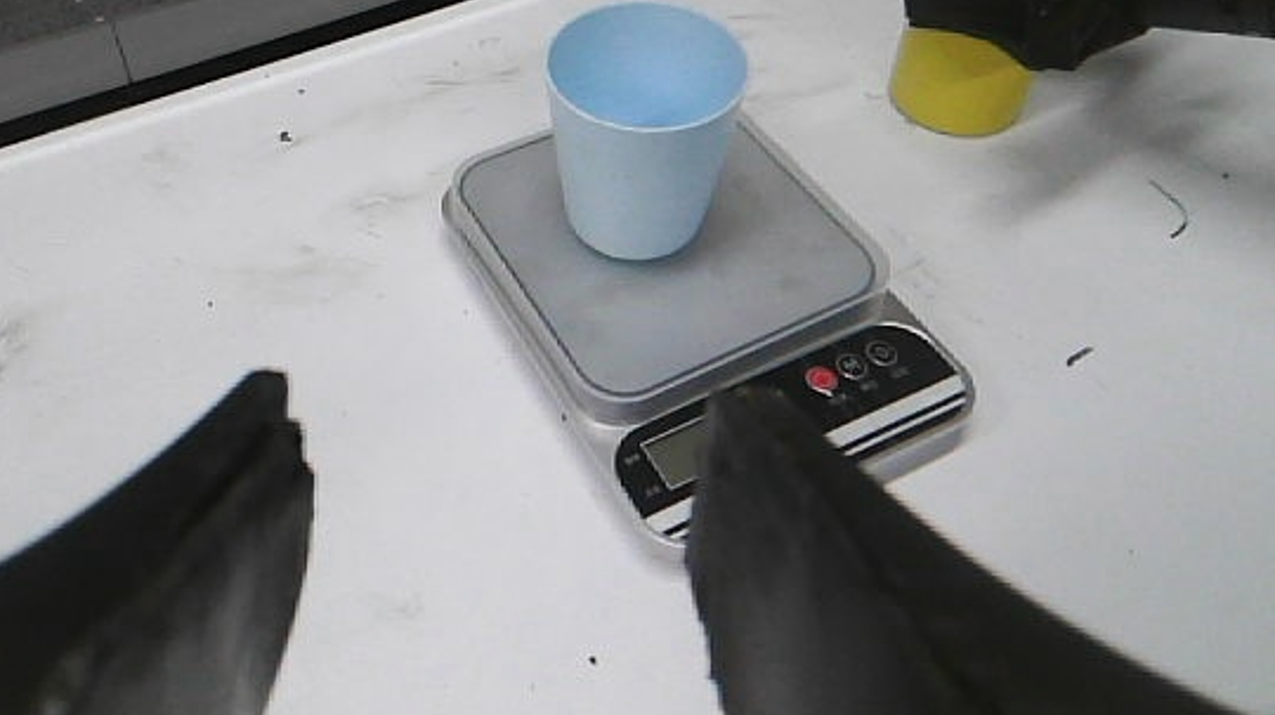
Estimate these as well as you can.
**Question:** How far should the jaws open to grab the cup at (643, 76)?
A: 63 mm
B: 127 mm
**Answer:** A: 63 mm

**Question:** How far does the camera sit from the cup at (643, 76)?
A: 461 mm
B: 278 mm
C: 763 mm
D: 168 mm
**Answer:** A: 461 mm

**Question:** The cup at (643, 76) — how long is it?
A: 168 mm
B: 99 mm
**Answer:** B: 99 mm

